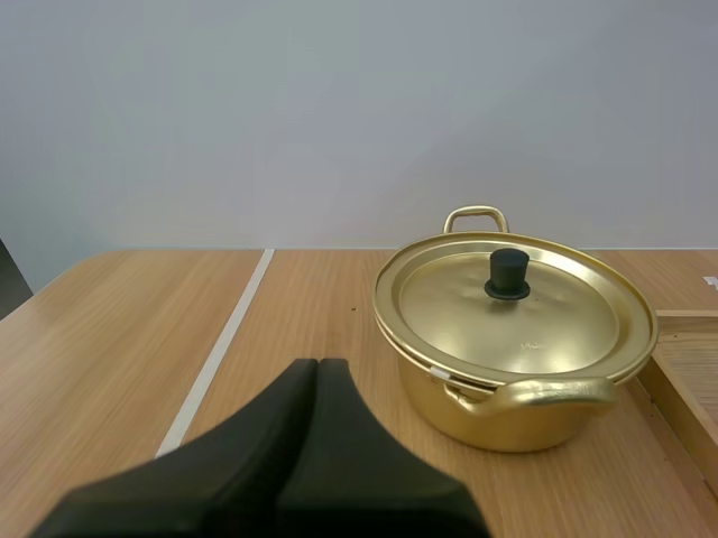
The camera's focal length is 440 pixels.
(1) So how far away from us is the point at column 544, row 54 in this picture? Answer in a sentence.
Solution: Along the camera's viewing axis, the point at column 544, row 54 is 0.379 m out.
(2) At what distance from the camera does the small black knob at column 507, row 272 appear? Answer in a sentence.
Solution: From the lens, the small black knob at column 507, row 272 is about 0.260 m away.
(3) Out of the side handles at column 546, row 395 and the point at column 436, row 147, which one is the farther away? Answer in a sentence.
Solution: Given the side handles at column 546, row 395 and the point at column 436, row 147, the farther one from the lens is the point at column 436, row 147.
